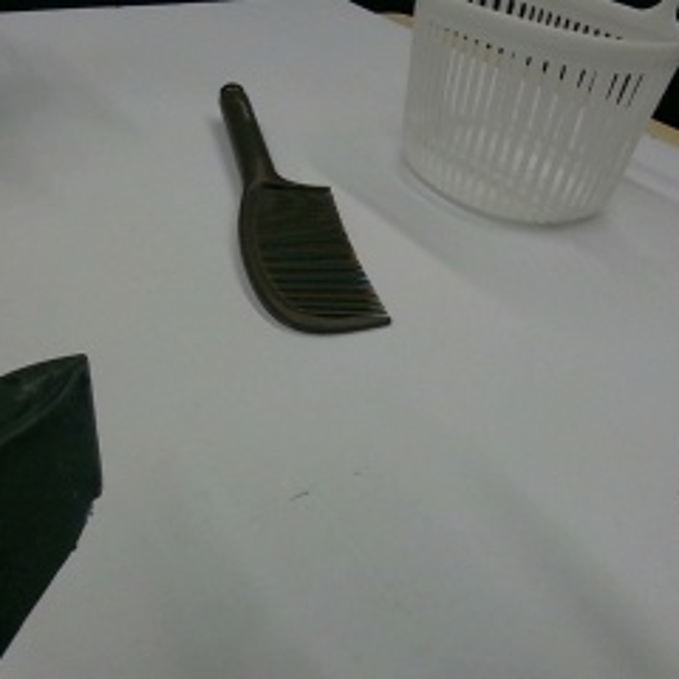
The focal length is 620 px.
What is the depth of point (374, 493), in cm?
18.7
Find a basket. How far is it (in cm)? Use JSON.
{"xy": [538, 74], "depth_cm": 27.4}
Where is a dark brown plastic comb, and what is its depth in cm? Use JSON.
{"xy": [309, 284], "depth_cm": 26.1}
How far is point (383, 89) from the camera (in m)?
0.473
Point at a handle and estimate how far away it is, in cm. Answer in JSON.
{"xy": [253, 157], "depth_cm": 32.9}
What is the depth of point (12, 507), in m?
0.065
